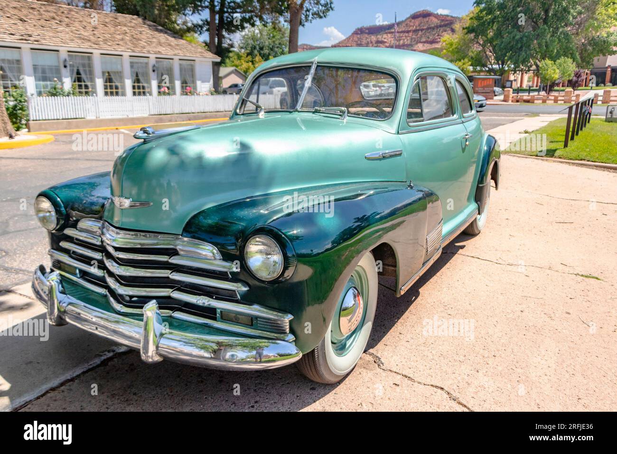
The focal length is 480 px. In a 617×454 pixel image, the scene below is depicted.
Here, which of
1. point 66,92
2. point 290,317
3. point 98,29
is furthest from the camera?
point 98,29

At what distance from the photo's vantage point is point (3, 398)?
2.59 m

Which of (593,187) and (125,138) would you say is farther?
(125,138)

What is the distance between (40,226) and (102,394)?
3.41 metres

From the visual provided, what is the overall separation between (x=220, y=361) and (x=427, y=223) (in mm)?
1739

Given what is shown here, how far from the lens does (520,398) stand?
2.62 meters

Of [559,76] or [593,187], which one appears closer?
[593,187]

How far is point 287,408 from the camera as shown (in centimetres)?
254

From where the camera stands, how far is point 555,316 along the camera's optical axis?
3543 mm

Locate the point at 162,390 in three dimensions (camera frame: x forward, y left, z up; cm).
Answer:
(269, 82, -92)

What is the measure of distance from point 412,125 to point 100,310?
2449 mm

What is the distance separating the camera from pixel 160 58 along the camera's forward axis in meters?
24.8

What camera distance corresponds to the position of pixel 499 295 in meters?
3.91

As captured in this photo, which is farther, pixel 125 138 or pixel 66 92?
pixel 66 92

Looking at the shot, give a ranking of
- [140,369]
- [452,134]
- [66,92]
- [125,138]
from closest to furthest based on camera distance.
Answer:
1. [140,369]
2. [452,134]
3. [125,138]
4. [66,92]

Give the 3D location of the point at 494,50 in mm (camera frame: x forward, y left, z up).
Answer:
(54844, -21312, 20172)

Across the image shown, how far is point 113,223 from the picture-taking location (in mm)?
2582

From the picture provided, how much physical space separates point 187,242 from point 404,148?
1.74 meters

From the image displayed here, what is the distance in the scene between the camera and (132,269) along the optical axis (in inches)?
96.4

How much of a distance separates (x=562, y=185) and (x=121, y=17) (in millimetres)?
25005

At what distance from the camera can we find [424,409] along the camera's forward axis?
2545 mm

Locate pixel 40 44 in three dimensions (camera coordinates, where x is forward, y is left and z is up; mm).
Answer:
(19047, 10645, 7232)
